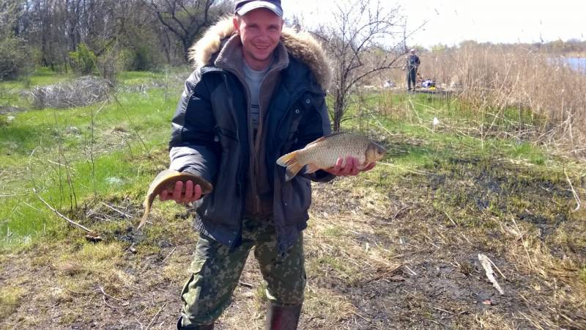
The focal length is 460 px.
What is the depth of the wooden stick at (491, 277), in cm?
379.7
